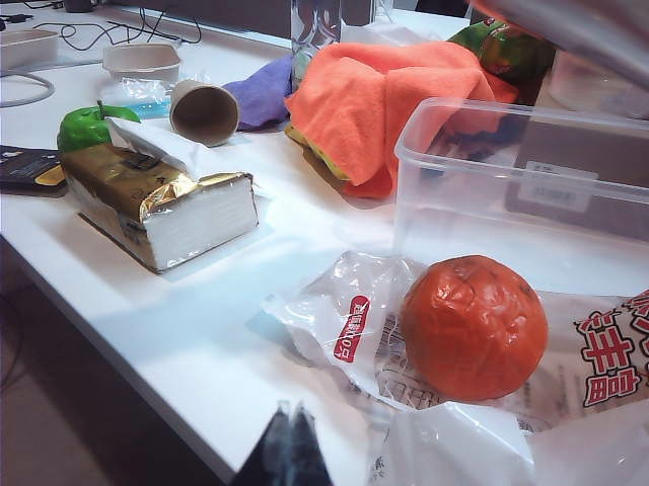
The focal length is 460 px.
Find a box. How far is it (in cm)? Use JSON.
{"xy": [165, 217], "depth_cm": 33.4}
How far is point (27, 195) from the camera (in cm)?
44.7
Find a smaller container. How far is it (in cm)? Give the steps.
Position in the image: (140, 61)
Edges: (103, 60), (179, 63)
Size in pixels = sqrt((179 - 103)^2 + (63 - 60)^2) = 76 px
True size: about 10.7 cm
Distance from the camera = focal length * true size / size in pixels = 460 * 10.7 / 76 = 64.8 cm
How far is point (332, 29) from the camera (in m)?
0.541
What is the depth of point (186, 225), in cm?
34.8
